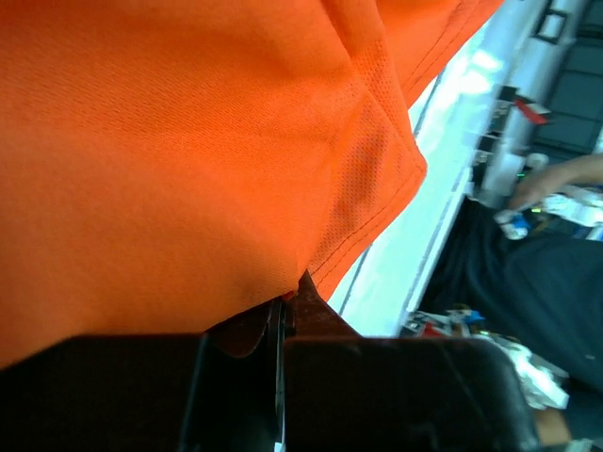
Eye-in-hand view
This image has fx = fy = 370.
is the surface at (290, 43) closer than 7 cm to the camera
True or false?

False

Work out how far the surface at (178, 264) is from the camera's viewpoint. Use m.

I'd estimate 0.085 m.

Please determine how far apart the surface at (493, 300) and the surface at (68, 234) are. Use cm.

Straight line: 102.9 cm.

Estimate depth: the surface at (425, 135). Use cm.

Close to 28.7 cm.

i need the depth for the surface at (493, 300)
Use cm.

About 93.4 cm from the camera.

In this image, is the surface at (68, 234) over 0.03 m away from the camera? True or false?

True

